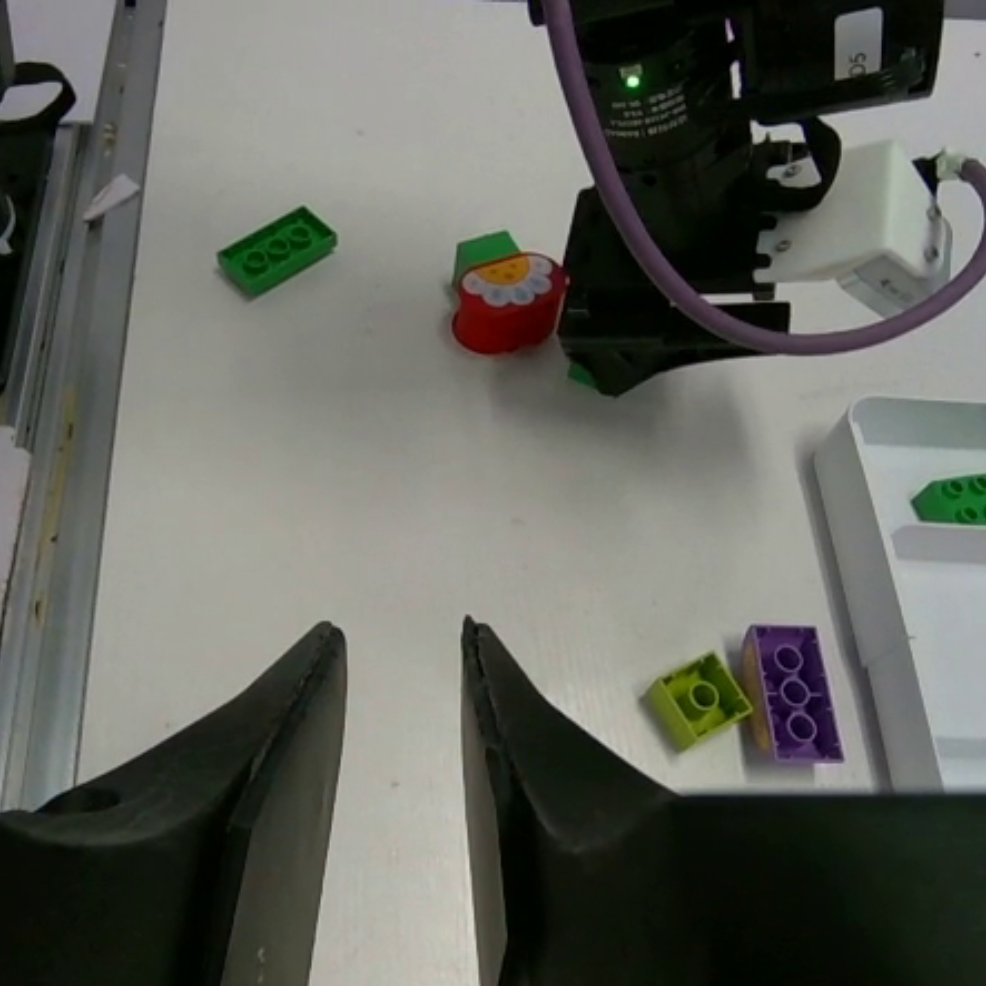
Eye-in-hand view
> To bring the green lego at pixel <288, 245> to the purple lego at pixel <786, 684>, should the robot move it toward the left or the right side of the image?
right
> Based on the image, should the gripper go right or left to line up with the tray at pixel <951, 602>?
right
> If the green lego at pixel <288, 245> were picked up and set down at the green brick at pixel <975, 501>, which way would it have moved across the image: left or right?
right
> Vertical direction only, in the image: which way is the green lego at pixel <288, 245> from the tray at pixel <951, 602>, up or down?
up
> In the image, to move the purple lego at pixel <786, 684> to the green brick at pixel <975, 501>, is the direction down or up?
up
